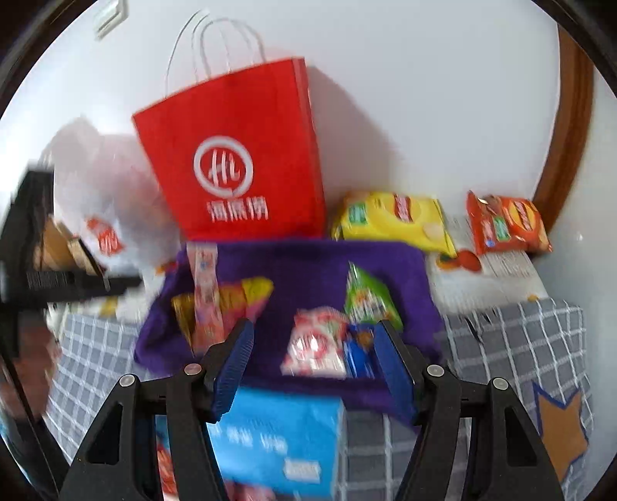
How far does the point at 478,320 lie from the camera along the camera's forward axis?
0.24 metres

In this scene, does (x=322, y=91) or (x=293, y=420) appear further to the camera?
(x=322, y=91)

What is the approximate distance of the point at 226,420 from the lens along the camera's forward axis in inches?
6.00

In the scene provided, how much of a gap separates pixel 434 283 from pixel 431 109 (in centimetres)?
25.8

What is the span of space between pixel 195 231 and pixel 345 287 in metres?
0.25

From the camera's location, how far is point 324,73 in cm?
25.1

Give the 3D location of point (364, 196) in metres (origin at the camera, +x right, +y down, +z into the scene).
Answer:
(0.082, -0.105, 0.367)

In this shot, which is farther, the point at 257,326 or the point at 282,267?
the point at 282,267

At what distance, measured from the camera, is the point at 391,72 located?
237mm

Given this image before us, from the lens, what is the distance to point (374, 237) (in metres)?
0.32

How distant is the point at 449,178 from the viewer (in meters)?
0.35

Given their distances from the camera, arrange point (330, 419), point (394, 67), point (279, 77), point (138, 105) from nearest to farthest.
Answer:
point (330, 419)
point (279, 77)
point (394, 67)
point (138, 105)

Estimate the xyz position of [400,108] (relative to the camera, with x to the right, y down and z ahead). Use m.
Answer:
(0.126, -0.224, 0.277)

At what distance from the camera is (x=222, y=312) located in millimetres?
227

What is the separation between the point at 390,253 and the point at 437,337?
0.14 m

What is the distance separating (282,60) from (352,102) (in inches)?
5.81

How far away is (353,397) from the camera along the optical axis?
0.593ft

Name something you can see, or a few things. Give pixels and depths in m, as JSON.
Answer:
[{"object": "blue tissue box", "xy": [278, 439], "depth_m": 0.141}, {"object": "strawberry packet", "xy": [316, 343], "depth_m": 0.231}, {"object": "green packet", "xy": [366, 297], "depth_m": 0.241}, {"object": "red paper bag", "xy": [239, 154], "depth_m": 0.252}, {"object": "pink stick packet", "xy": [206, 293], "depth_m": 0.223}, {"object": "purple cloth", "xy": [309, 266], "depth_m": 0.333}]
